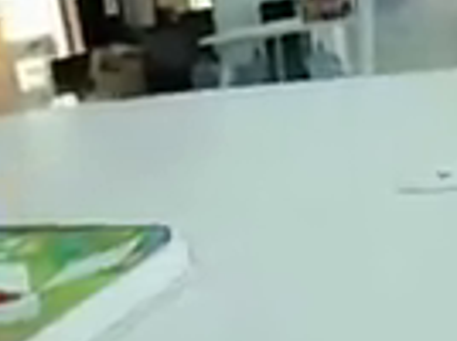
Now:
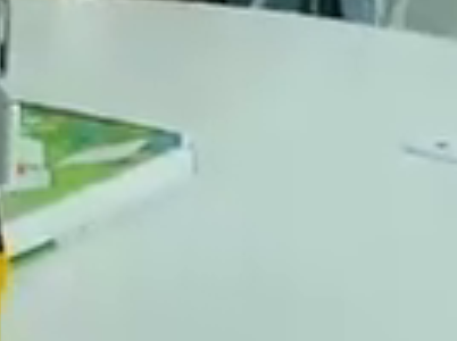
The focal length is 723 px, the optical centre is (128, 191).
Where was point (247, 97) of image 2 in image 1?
[232, 176]
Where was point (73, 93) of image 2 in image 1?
[53, 208]
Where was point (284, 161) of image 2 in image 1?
[285, 233]
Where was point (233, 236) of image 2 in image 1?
[247, 325]
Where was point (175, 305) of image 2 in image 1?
out of view
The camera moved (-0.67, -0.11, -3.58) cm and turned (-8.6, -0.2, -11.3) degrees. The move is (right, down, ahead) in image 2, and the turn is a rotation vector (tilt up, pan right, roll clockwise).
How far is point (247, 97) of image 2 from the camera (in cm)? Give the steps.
Same point in image 1: (232, 176)
Lens distortion: small
With the camera's turn undone = (232, 176) rotated by (8.6, 0.2, 11.3) degrees = (248, 88)
Shift in y = 88 - 97 = -9 px, too small to triangulate
Estimated depth ≈ 65.6 cm
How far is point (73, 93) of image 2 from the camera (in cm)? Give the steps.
Same point in image 1: (53, 208)
Lens distortion: small
With the camera's turn undone = (53, 208) rotated by (8.6, 0.2, 11.3) degrees = (64, 85)
Shift in x = 64 - 73 = -9 px, too small to triangulate
Estimated depth ≈ 66.6 cm
